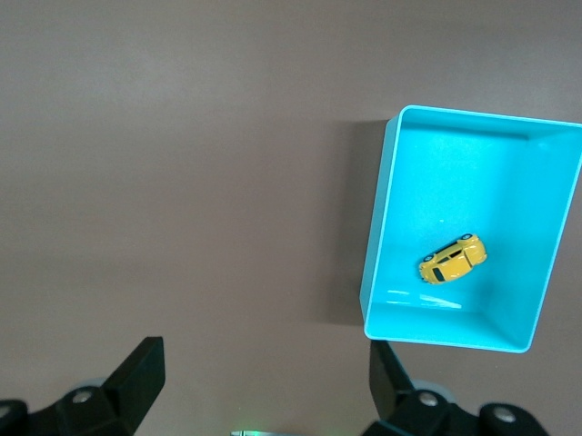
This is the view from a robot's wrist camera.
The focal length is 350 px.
<question>ok so the surface at (267, 265) and the bin at (377, 237), which one is further away from the camera in this shot</question>
<answer>The surface at (267, 265)</answer>
<question>What's the camera depth reading for the surface at (294, 153)?</question>
<answer>54.1cm</answer>
<question>How far away from the viewer does the surface at (146, 340) sit?</question>
<answer>14.4cm</answer>
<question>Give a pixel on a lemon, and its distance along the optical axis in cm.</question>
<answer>I can't answer that: there isn't a lemon in the photo.</answer>
